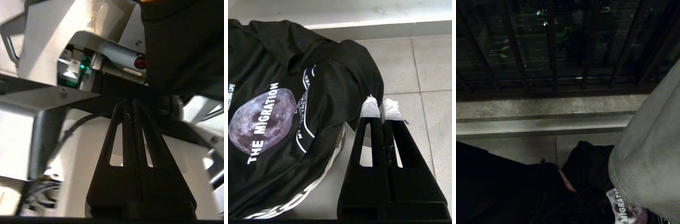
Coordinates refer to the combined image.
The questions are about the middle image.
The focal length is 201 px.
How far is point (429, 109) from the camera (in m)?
0.675
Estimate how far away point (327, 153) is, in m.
0.284
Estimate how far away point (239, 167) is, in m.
0.312
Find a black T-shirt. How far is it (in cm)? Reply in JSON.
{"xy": [256, 102], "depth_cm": 36.7}
